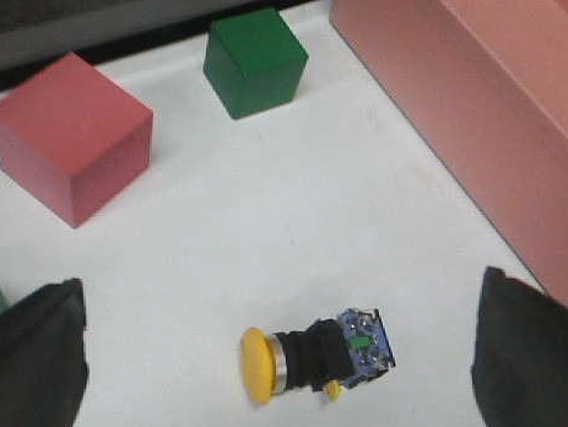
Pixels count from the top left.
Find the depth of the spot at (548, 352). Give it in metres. Roughly 0.088 meters.
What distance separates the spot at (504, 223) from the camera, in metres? It's about 0.396 meters away.
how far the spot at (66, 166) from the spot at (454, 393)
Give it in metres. I get 0.246 meters.
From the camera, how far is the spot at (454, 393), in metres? About 0.352 meters from the camera.
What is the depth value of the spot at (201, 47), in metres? Its depth is about 0.432 meters.
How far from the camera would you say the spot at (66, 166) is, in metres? Depth: 0.299 meters.
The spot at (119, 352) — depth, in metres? 0.322 meters or so.
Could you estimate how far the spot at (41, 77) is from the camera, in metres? Roughly 0.319 meters.
